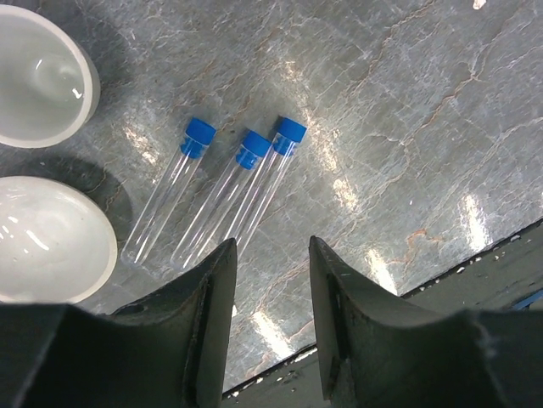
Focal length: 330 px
**Question:** What's the z-distance of the point at (x=484, y=188) from the camera?
**Answer:** 20.9 cm

**Question:** Let me know the depth of the point at (x=394, y=331).
**Answer:** 4.3 cm

**Question:** i need the depth for the point at (x=38, y=342)
**Answer:** 3.3 cm

